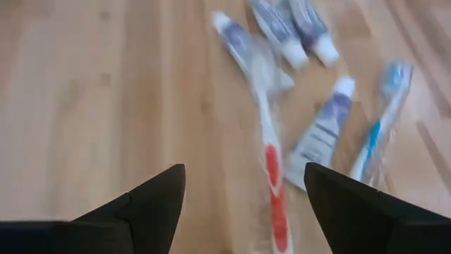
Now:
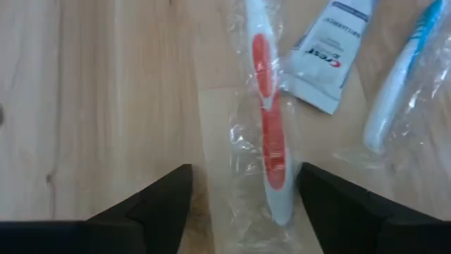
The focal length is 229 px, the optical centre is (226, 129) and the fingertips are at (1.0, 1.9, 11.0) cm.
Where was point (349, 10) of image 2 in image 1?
[325, 131]
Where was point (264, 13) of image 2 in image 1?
[273, 130]
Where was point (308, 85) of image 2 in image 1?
[301, 177]
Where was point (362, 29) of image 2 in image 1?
[334, 143]
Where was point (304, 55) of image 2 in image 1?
[297, 157]
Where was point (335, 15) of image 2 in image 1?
[316, 133]
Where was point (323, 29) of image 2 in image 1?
[309, 141]
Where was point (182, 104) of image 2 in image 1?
[215, 189]
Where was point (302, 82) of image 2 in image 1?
[298, 175]
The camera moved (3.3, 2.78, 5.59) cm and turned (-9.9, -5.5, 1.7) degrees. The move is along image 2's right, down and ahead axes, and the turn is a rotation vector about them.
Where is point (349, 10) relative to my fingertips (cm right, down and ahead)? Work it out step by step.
Same point in image 1: (325, 131)
Lens distortion: small
With the camera's turn undone = (325, 131) rotated by (9.9, 5.5, -1.7) degrees = (354, 87)
Parallax in y = 87 - 10 = 77 px
Pixels from centre = 87 - 129 = -42 px
Depth = (focal length * move down - pixels from centre * move ahead) / parallax = (229 * 2.78 - (-42) * 5.59) / 77 = (636.62 - (-234.78)) / 77 = 871.4 / 77 = 11.3 cm
Right of the camera ~ 6.2 cm
Down from the camera ~ -6.0 cm
Offset = (right, down, depth) - fingertips = (6.2, -6.0, 11.3) - (1.0, 1.9, 11.0) = (5.2, -7.9, 0.3) cm
Is that point where the fingertips would close? no
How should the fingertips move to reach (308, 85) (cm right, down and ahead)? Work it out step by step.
Same point in image 1: (301, 177)
Lens distortion: small
With the camera's turn undone = (301, 177) rotated by (9.9, 5.5, -1.7) degrees = (325, 135)
Parallax in y = 135 - 85 = 50 px
Pixels from centre = 135 - 129 = 6 px
Depth = (focal length * move down - pixels from centre * move ahead) / parallax = (229 * 2.78 - 6 * 5.59) / 50 = (636.62 - 33.54) / 50 = 603.08 / 50 = 12.1 cm
Right of the camera = (x - centre x) * depth / focal length = (308 - 226) * 12.1 / 229 = 4.3 cm
Down from the camera = (y - centre y) * depth / focal length = (85 - 129) * 12.1 / 229 = -2.3 cm
Offset = (right, down, depth) - fingertips = (4.3, -2.3, 12.1) - (1.0, 1.9, 11.0) = (3.3, -4.2, 1.1) cm
Is that point where the fingertips would close? no
